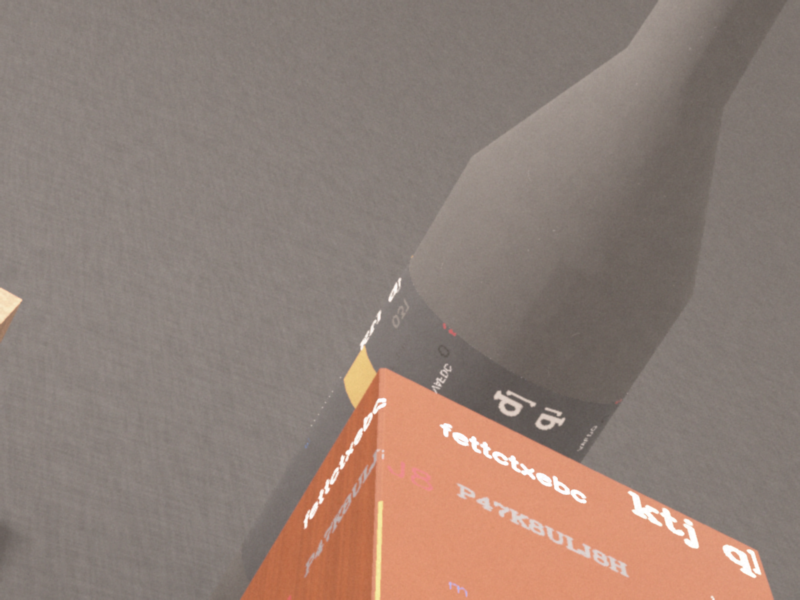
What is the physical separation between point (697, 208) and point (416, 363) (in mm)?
91

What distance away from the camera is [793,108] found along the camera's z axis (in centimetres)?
196.9

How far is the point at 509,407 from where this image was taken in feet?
1.635

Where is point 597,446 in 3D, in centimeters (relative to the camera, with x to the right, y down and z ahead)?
(9.8, 7.3, 88.2)

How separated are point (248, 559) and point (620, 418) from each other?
41.2cm

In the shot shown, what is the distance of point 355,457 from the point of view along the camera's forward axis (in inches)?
10.93

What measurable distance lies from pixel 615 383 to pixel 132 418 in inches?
9.36

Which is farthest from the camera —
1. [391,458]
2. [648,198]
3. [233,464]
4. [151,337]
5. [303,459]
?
[151,337]

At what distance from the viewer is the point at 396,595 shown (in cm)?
23.2

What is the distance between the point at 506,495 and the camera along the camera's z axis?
0.274 metres

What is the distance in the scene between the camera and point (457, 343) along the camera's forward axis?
1.632ft

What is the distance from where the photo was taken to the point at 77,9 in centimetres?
104.2

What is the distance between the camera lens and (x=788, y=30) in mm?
2470

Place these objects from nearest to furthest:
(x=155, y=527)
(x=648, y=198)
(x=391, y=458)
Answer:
(x=391, y=458), (x=648, y=198), (x=155, y=527)

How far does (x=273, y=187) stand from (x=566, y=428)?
1.562 feet

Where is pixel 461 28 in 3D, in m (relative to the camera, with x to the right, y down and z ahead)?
(0.052, -0.229, 1.491)

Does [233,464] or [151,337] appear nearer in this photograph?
[233,464]

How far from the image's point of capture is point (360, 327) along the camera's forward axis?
859 millimetres

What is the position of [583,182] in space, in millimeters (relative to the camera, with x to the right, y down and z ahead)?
(50, -32, 483)

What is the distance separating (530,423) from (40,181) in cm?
38.4

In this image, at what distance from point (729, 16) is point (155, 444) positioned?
0.296 m

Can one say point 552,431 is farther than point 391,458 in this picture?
Yes
